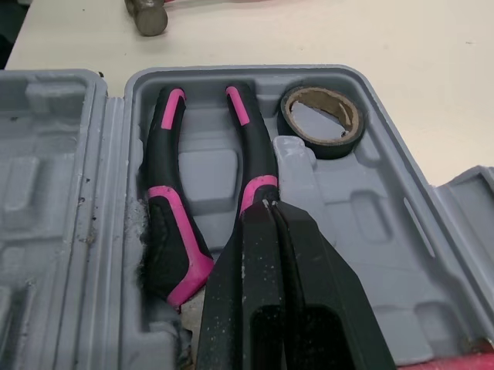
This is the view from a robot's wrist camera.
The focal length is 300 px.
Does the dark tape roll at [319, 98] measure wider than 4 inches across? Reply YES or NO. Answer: NO
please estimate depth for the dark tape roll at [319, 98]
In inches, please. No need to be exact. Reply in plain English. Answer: Around 6 inches.
